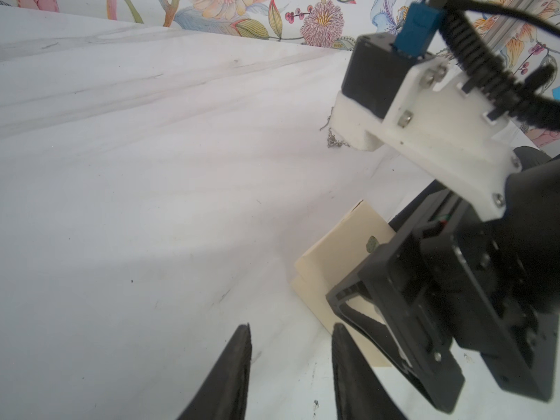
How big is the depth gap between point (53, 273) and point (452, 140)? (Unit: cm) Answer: Around 9.4 centimetres, I think.
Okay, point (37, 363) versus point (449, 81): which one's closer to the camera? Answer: Point (449, 81) is closer to the camera.
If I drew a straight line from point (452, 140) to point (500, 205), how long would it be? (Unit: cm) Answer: The distance is about 3.1 centimetres.
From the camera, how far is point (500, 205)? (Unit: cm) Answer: 8.8 centimetres, roughly.
